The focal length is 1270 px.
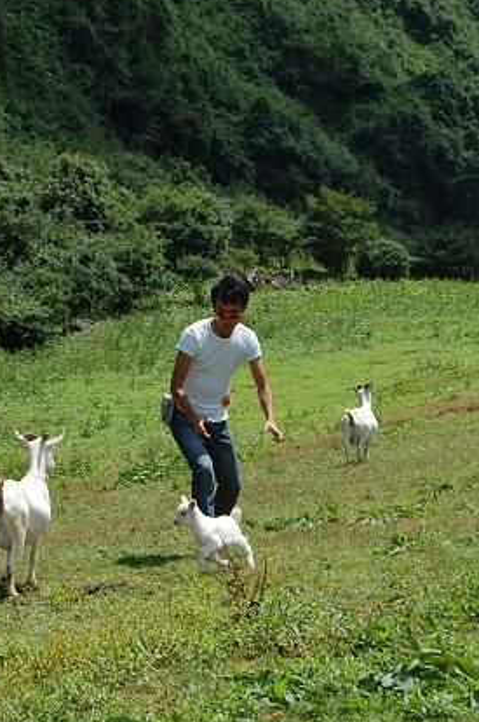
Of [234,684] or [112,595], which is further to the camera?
[112,595]

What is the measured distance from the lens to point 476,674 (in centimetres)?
745

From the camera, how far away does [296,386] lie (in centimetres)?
3240

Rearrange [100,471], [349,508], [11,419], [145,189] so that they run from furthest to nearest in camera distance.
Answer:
[145,189] > [11,419] > [100,471] > [349,508]

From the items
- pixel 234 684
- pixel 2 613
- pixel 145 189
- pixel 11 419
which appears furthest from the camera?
pixel 145 189

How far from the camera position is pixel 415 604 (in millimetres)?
9169

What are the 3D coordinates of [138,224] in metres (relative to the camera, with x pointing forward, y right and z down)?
(61.35, -4.89, -6.61)

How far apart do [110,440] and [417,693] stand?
62.1 ft

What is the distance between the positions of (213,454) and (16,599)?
2.24 meters

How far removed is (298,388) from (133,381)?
5.12m

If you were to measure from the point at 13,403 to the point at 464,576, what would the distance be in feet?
78.5

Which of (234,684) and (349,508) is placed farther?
(349,508)

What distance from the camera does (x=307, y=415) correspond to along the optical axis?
27242 mm

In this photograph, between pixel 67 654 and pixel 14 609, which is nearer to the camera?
pixel 67 654

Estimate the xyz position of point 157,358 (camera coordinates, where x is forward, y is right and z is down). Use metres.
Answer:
(39.86, -2.58, -0.08)

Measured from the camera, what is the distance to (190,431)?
1138cm

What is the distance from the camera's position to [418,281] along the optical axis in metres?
65.0

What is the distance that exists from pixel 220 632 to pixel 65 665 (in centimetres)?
116

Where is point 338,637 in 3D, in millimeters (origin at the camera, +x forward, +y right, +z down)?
(8374, 661, 1835)

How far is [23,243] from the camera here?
168 ft

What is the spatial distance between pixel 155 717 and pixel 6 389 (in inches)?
1142

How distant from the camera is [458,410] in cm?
2482

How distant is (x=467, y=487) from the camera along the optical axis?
1522 centimetres
